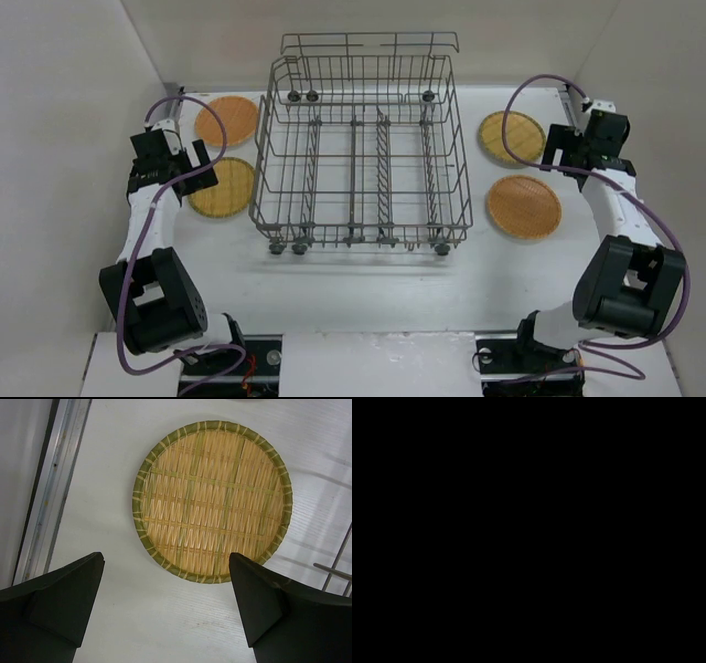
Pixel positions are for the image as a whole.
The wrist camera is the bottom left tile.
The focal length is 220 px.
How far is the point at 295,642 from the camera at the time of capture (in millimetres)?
71

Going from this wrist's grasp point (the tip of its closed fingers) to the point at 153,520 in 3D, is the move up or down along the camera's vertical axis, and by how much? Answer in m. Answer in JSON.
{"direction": "up", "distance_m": 0.031}

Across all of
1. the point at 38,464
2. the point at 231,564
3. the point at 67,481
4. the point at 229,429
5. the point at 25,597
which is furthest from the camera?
the point at 38,464

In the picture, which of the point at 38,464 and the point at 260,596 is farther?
the point at 38,464

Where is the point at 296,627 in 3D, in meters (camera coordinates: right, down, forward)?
(0.039, 0.030, 0.069)

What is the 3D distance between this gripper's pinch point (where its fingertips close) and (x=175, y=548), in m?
0.097

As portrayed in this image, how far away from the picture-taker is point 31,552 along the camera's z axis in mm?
298

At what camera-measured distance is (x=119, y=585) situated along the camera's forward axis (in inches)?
10.38

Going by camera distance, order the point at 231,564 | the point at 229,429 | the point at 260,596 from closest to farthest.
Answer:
the point at 260,596 → the point at 231,564 → the point at 229,429

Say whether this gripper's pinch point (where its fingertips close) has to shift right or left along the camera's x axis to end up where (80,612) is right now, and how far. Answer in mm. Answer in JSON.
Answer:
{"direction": "left", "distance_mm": 45}

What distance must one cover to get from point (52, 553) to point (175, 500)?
16.0cm

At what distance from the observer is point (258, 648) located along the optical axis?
0.327 feet

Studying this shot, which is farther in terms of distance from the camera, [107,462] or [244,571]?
[107,462]

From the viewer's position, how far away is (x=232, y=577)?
14.0cm

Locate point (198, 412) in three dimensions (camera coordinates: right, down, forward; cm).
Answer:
(2.4, -13.8, 24.3)

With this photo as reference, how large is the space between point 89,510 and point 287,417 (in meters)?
0.256

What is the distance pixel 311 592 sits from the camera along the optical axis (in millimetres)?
78

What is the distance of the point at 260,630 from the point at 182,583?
6.85 inches

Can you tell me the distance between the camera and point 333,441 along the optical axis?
255mm

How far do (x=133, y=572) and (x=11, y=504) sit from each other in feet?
0.632

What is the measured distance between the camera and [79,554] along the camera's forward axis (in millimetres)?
256

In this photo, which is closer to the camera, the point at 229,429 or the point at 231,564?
the point at 231,564

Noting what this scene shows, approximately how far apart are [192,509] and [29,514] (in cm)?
23.1

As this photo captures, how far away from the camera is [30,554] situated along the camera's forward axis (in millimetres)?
298

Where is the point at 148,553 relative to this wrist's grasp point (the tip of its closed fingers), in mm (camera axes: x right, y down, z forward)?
(-29, 8, 111)

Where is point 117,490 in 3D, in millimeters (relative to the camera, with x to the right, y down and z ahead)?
(-69, -50, 249)

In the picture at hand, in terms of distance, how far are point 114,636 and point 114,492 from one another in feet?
0.590
